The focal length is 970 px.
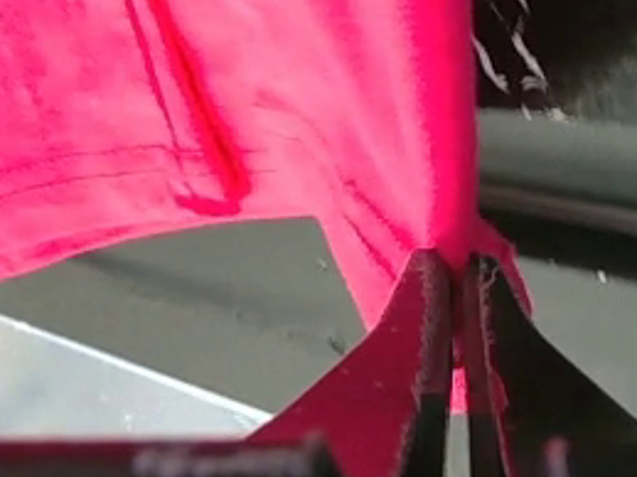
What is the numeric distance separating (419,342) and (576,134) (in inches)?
3.85

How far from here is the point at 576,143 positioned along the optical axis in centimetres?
19.0

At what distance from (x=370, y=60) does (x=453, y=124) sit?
2.8 cm

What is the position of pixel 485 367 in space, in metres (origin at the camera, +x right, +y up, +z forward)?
(0.017, -0.013, 0.098)

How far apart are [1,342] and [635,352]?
1.239 feet

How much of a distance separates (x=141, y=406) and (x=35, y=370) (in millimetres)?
83

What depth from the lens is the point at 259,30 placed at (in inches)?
7.90

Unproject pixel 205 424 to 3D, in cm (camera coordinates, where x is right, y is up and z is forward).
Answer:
(-4.6, -7.8, 43.0)

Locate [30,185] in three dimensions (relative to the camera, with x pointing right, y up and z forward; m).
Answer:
(-0.074, 0.015, 0.266)

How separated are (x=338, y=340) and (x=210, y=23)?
0.127m

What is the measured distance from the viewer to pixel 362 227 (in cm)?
21.0

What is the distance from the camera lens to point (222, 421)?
1.360 ft

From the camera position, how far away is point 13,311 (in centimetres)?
47.3

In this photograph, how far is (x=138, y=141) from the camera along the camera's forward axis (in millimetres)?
246

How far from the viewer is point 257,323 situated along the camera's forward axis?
0.331m

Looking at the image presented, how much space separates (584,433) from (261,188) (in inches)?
6.36

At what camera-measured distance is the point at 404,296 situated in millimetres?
123

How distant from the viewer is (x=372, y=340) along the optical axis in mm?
108
